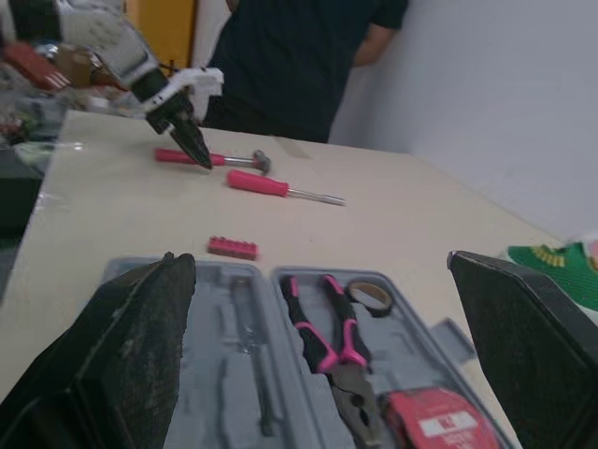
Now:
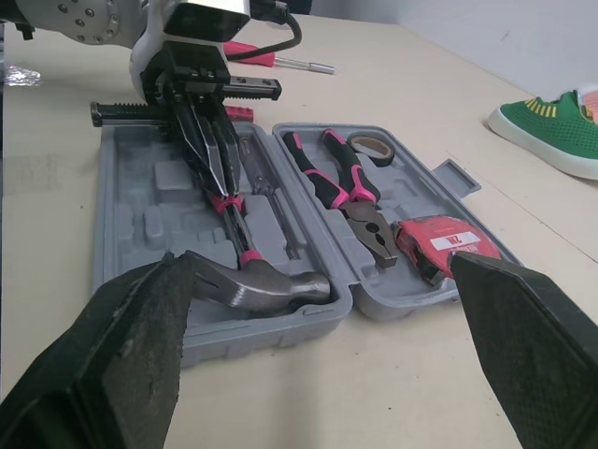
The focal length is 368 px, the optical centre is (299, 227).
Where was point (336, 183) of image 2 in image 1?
[327, 339]
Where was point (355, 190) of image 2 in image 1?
[345, 351]
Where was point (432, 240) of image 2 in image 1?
[421, 423]
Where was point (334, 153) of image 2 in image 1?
[331, 300]
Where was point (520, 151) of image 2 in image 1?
hidden
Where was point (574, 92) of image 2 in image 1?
[579, 243]
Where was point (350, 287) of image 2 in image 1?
out of view
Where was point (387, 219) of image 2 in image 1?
[375, 389]
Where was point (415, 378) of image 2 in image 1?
out of view
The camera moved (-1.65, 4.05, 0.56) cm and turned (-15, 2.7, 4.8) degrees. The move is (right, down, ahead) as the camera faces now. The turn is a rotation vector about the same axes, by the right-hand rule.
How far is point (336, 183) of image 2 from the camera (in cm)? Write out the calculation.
Match in image 1: (327, 339)
Lens distortion: small
Without the rotation = (327, 339) rotated by (15, -2.7, -4.8) degrees = (314, 237)
Disparity in y = 237 - 183 = 54 px
Pixels from centre = 237 - 227 = 10 px
Depth = (focal length · move down - pixels from centre · move ahead) / disparity = (368 · 4.05 - 10 · 0.56) / 54 = (1490.4 - 5.6) / 54 = 1484.8 / 54 = 27.5 cm
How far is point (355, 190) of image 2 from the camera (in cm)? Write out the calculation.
Match in image 1: (345, 351)
Lens distortion: small
Without the rotation = (345, 351) rotated by (15, -2.7, -4.8) degrees = (331, 247)
Disparity in y = 247 - 190 = 57 px
Pixels from centre = 247 - 227 = 20 px
Depth = (focal length · move down - pixels from centre · move ahead) / disparity = (368 · 4.05 - 20 · 0.56) / 57 = (1490.4 - 11.2) / 57 = 1479.2 / 57 = 26.0 cm
